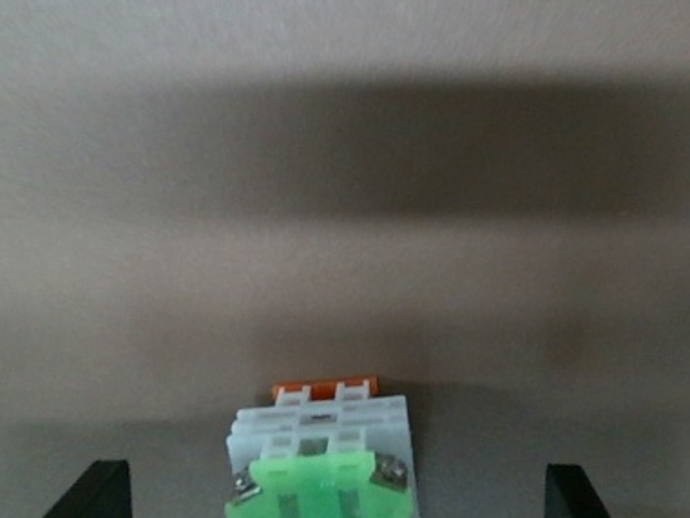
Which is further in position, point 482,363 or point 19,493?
point 19,493

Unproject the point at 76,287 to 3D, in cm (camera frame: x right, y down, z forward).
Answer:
(-6.0, 0.6, 16.2)

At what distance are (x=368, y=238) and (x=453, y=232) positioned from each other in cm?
1.9

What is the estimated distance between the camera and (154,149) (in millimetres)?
149

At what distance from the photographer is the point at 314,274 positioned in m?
0.157

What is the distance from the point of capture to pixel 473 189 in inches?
5.83

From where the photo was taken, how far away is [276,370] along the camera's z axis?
0.168 metres

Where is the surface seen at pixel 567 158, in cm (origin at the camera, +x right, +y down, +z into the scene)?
(4.7, -2.1, 14.4)

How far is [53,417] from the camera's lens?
0.577 feet

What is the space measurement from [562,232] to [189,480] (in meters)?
0.110

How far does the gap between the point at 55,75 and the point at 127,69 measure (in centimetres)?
1.5

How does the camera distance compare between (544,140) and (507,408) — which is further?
(507,408)

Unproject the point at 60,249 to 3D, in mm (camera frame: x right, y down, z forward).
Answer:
(-63, -2, 159)

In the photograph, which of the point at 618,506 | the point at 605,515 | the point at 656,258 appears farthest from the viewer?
the point at 618,506

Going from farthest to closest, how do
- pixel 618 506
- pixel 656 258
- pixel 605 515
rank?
1. pixel 618 506
2. pixel 656 258
3. pixel 605 515

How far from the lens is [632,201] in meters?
0.147

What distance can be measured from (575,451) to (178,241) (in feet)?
0.351

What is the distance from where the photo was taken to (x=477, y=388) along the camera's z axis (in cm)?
16.6

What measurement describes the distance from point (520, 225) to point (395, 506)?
0.063 m

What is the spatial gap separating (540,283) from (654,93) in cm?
4.7

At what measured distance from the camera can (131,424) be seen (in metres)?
0.176

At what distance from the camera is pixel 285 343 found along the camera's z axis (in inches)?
6.49

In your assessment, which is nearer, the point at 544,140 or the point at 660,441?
the point at 544,140
